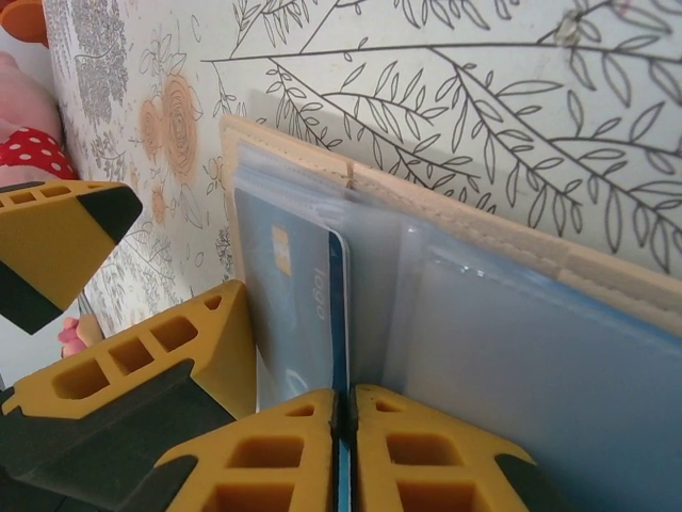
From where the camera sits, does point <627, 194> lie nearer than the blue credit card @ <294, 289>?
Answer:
Yes.
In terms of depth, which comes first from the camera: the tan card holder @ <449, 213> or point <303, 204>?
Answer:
The tan card holder @ <449, 213>.
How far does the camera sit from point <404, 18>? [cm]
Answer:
8.0 cm.
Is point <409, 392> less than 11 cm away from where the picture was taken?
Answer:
Yes.
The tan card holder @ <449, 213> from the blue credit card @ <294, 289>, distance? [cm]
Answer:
4.8 cm.
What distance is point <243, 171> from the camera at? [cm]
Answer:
12.1 cm.
